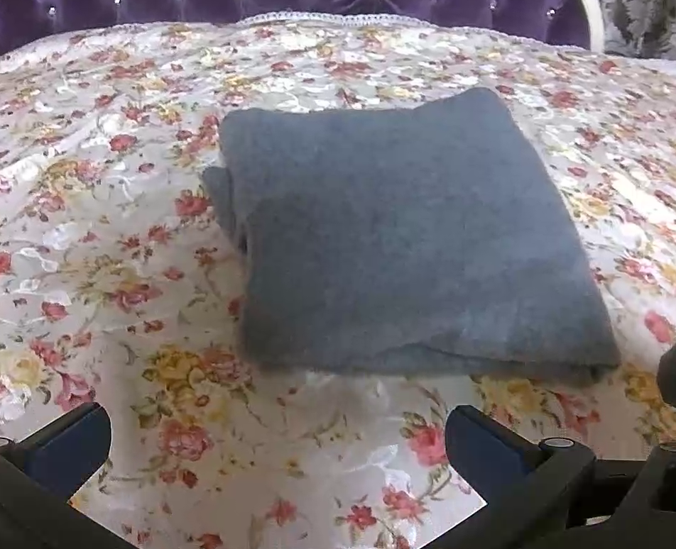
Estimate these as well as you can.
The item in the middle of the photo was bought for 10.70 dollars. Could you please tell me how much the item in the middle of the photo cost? The item in the middle of the photo cost 10.70 dollars.
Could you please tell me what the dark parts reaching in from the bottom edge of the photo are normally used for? They look like gripper fingers, which are normally used for grasping and holding objects.
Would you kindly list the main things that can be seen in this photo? The photo shows a folded grey cloth, a floral cover, a purple tufted surface with shiny studs, and two dark gripper fingers.
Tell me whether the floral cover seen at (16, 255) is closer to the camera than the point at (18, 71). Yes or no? Yes.
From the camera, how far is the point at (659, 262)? About 34.4cm.
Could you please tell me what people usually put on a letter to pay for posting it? A postage stamp
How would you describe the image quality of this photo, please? Fairly soft, with bright patches
